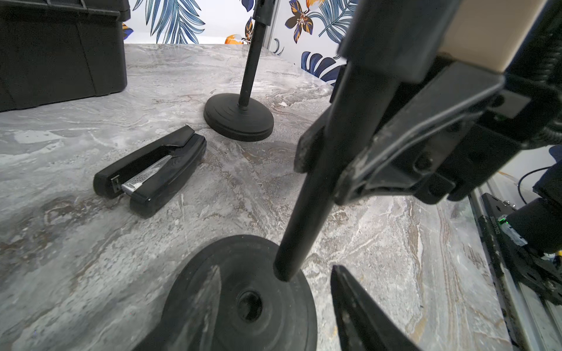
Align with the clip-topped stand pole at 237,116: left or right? left
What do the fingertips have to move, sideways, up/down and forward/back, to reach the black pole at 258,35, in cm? left: 2.4 centimeters, then up: 11.5 centimeters, then forward: 24.6 centimeters
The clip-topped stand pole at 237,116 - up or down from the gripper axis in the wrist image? up
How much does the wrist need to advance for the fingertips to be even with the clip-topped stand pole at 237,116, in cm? about 23.9 centimeters
